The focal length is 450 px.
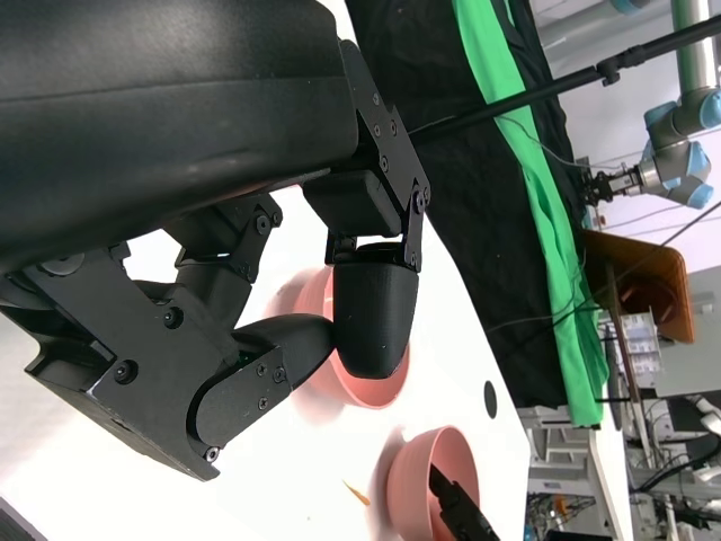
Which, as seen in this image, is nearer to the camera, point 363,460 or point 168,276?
point 168,276

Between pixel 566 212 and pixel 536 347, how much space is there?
1.106 ft

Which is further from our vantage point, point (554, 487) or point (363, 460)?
point (554, 487)

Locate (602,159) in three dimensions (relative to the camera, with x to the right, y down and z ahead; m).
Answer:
(0.960, -0.454, 1.810)

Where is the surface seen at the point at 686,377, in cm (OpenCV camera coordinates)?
(95.7, 31.9, 132.2)

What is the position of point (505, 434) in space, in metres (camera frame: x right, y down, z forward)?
(0.222, 0.263, 0.714)

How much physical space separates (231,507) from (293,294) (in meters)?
0.152

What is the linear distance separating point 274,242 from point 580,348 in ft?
2.849

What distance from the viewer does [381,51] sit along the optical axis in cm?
76.8

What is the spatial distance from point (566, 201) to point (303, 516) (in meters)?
1.020

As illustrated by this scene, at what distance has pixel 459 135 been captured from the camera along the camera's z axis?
82.4 centimetres

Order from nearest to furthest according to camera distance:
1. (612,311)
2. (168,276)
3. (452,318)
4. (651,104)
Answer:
1. (168,276)
2. (452,318)
3. (612,311)
4. (651,104)

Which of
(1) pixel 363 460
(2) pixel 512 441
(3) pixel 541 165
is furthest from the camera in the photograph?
(3) pixel 541 165

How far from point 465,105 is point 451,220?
0.232 m

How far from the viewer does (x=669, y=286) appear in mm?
1025

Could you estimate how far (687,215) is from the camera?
1621 mm

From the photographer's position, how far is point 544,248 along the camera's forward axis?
0.863 meters

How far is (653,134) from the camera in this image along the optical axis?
111.5 cm

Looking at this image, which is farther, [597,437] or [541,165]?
[597,437]

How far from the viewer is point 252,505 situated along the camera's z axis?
277 mm

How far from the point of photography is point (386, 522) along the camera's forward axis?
39.3cm

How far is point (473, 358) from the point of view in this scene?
0.660 meters

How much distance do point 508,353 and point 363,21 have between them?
0.754 m
